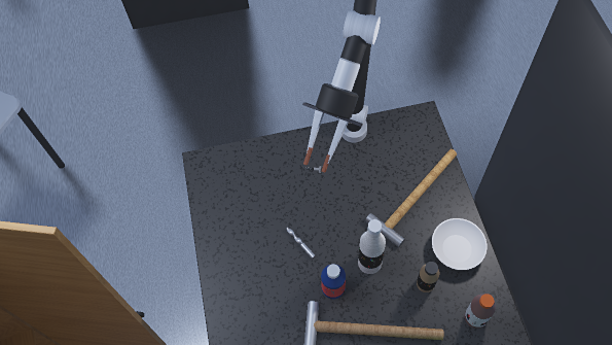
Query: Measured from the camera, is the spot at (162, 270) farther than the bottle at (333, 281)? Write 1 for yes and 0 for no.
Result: 1
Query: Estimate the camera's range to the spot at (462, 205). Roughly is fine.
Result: About 167 cm
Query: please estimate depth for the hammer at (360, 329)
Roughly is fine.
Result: About 150 cm
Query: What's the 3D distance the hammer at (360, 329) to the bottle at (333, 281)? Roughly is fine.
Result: About 13 cm
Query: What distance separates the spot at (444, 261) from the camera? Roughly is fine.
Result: About 158 cm
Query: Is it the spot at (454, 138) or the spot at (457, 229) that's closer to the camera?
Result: The spot at (457, 229)
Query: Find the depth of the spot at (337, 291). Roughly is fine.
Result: About 152 cm
